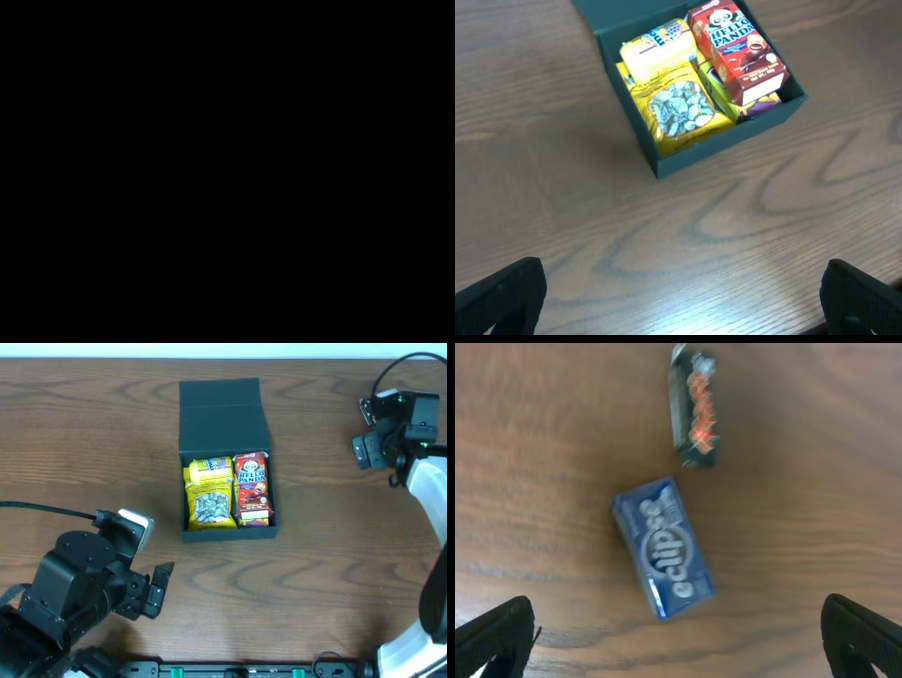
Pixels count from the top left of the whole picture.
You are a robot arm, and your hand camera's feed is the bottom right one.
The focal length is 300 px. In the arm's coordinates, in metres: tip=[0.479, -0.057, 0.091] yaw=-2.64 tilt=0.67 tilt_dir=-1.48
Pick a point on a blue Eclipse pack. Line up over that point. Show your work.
Blue Eclipse pack: at (664, 549)
Spot straight below the gripper: (624, 592)
Gap right in the image ~ 0.018 m
Gap up in the image ~ 0.025 m
Image right, in the arm's axes = (cos(yaw), sin(yaw)) = (cos(-2.64), sin(-2.64)) = (-0.877, -0.481)
Image up, in the arm's axes = (-sin(yaw), cos(yaw)) = (0.481, -0.877)
Move = gap right * image right + gap up * image up = 0.018 * (-0.877, -0.481) + 0.025 * (0.481, -0.877) = (-0.004, -0.031) m
Target = tip + move = (0.479, -0.057) + (-0.004, -0.031) = (0.475, -0.088) m
Distance to move = sqrt((-0.004)**2 + (-0.031)**2) = 0.031 m
Lined up already (within 0.02 m)? 0.031 >= 0.02, so no
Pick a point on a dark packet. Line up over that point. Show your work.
Dark packet: at (694, 407)
Spot straight below the gripper: (624, 592)
Gap right in the image ~ 0.039 m
Gap up in the image ~ 0.120 m
Image right, in the arm's axes = (cos(yaw), sin(yaw)) = (cos(-2.64), sin(-2.64)) = (-0.877, -0.481)
Image up, in the arm's axes = (-sin(yaw), cos(yaw)) = (0.481, -0.877)
Move = gap right * image right + gap up * image up = 0.039 * (-0.877, -0.481) + 0.120 * (0.481, -0.877) = (0.024, -0.124) m
Target = tip + move = (0.479, -0.057) + (0.024, -0.124) = (0.503, -0.181) m
Distance to move = sqrt(0.024**2 + (-0.124)**2) = 0.126 m
Lined up already (within 0.02 m)? 0.126 >= 0.02, so no
